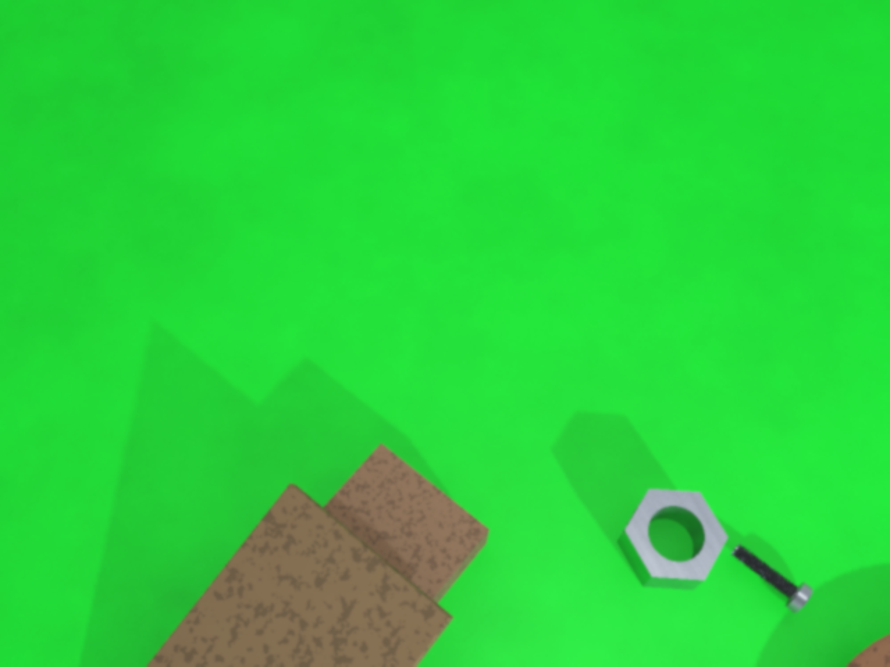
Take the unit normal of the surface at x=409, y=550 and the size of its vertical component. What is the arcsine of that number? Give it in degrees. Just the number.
90
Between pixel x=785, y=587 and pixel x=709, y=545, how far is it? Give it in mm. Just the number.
32
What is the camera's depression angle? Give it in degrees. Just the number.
63
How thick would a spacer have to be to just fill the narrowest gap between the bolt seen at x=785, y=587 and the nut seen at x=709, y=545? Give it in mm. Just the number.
5
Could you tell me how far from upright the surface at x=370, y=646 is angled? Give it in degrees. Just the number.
74
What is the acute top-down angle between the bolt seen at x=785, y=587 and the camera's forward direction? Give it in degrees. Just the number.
52
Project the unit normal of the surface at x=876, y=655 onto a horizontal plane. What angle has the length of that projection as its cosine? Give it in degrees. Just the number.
63
